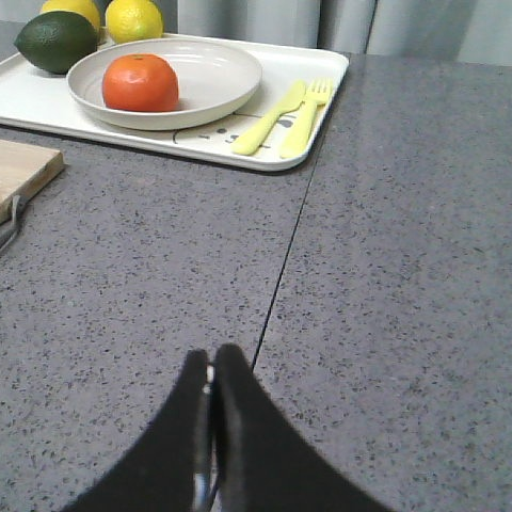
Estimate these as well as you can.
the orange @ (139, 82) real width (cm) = 6.8
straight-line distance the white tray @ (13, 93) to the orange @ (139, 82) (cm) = 18.4
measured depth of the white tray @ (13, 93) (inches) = 22.5
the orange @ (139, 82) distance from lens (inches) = 18.5
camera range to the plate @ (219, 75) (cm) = 60.7
